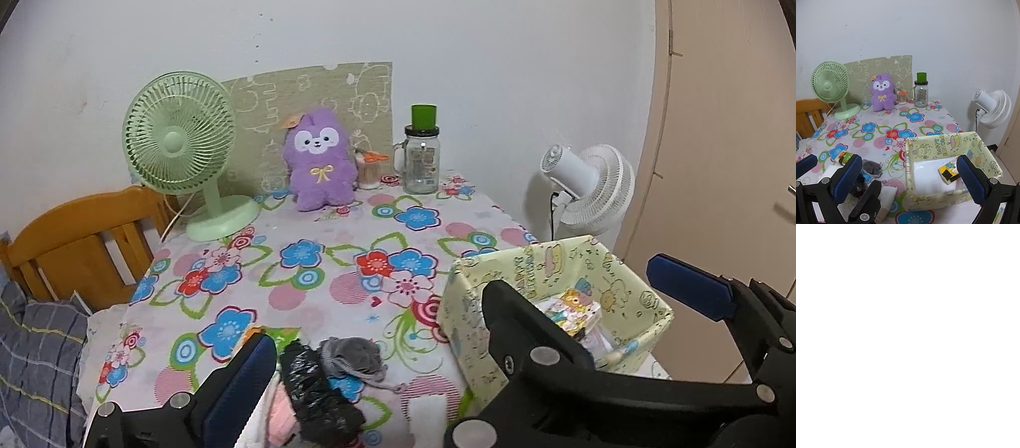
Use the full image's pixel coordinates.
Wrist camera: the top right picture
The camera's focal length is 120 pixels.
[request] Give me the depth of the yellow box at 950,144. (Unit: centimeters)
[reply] 28.7 centimeters.
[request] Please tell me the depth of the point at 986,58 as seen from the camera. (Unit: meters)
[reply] 0.661 meters.
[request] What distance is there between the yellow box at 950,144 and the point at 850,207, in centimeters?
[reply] 30.7 centimeters.
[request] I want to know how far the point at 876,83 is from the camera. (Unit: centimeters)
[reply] 62.8 centimeters.
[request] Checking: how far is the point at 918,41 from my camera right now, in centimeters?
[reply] 60.3 centimeters.
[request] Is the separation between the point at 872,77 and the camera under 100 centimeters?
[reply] Yes.
